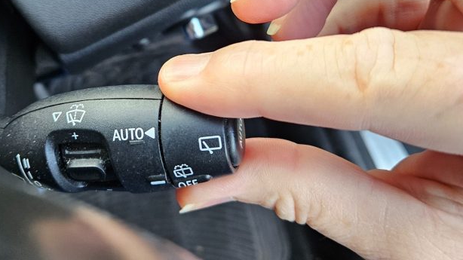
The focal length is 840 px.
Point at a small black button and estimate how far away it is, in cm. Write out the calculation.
Position in the image: (87, 169)
Edges: (66, 166), (105, 170)
Apparent span = √((105 - 66)² + (170 - 166)²) = 39 px
True span ≈ 1.3 cm
Depth = focal length × true span / apparent span = 840 × 1.3 / 39 = 28.0 cm
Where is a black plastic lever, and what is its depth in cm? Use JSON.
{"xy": [107, 140], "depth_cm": 27.8}
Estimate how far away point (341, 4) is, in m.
0.353
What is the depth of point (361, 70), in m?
0.257
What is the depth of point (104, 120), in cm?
27.9
